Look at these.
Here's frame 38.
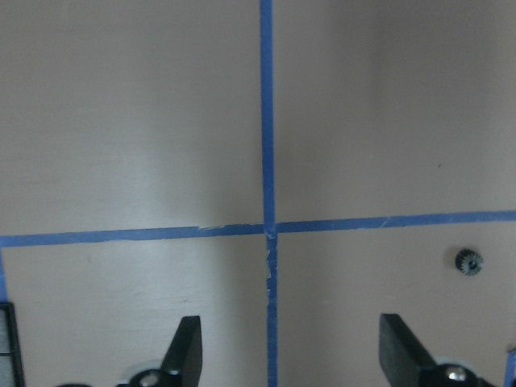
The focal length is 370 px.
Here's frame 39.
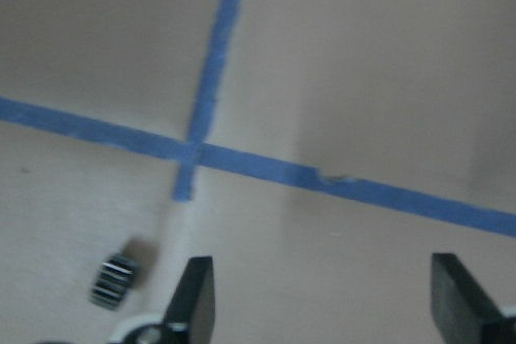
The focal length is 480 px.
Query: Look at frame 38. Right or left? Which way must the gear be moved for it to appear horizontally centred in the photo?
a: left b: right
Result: a
